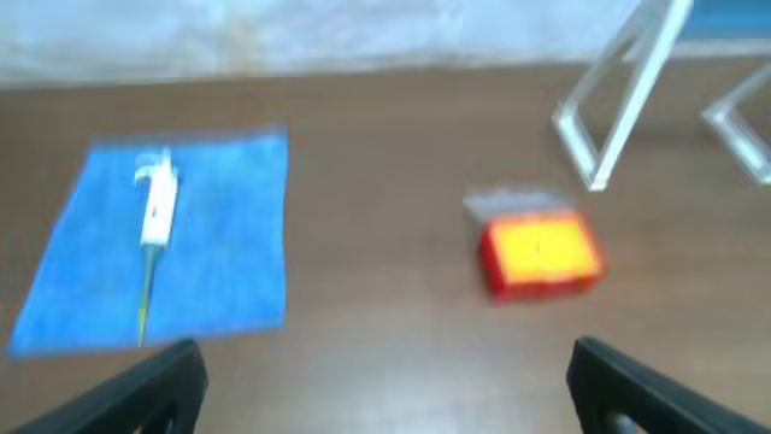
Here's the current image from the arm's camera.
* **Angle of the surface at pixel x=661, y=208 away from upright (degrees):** 90
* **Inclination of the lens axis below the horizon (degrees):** 54
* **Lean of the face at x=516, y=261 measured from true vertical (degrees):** 89
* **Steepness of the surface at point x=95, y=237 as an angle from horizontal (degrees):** 0
